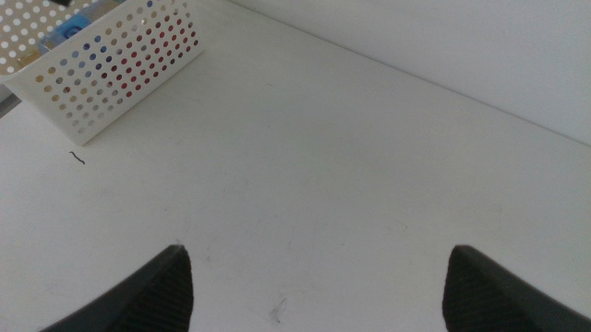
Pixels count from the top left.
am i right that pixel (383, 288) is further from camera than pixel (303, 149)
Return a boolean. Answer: false
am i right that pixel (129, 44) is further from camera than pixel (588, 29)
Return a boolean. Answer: true
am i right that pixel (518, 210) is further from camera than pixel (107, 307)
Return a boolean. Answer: true
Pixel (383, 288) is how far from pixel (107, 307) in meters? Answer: 0.376
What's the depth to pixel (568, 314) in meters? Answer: 0.081
